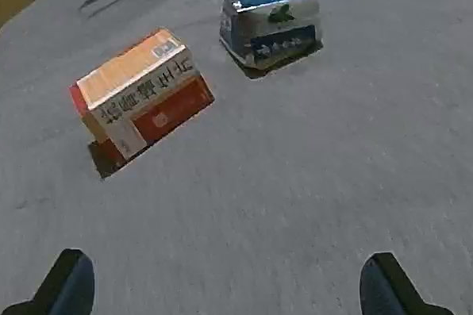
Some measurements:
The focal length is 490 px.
What is the distance between the blue box at 270,23 and the orange box at 144,91, measured point to point? No need to be exact.

Approximately 9 cm.

To grasp the orange box at 144,91, what opening width is needed? No need to be exact.

Approximately 8 cm.

